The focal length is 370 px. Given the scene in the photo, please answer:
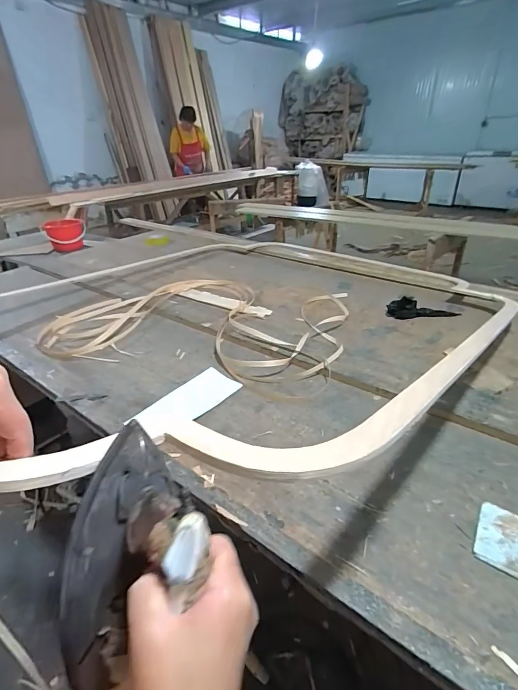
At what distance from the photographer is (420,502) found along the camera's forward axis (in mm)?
542

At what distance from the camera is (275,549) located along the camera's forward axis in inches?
18.43

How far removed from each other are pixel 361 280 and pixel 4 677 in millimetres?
1677

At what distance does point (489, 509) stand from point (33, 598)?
1.44 meters

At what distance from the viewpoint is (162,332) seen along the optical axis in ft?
3.46

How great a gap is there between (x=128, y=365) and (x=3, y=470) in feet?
2.08

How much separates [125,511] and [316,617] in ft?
3.88

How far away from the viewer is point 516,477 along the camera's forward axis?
58.1 centimetres

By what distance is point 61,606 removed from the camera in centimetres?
27.0

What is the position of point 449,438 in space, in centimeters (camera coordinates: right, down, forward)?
(33.7, 16.6, 65.3)

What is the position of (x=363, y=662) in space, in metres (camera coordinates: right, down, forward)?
(0.296, 0.901, 1.047)

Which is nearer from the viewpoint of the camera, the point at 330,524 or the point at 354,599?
the point at 354,599

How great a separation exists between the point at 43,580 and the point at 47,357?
890 mm

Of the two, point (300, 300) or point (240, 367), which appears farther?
point (300, 300)

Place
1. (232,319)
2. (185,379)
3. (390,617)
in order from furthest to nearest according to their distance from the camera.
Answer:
1. (232,319)
2. (185,379)
3. (390,617)

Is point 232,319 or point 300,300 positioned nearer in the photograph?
point 232,319

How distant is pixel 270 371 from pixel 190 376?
0.18 meters

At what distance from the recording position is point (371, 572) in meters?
0.46

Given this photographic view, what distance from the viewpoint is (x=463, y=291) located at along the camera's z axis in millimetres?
1216

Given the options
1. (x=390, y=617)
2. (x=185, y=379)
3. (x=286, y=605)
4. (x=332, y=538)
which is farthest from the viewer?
(x=286, y=605)

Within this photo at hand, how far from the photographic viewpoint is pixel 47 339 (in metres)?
1.02

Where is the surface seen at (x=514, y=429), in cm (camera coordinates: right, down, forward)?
(44.6, 14.7, 64.4)

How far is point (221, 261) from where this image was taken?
66.45 inches
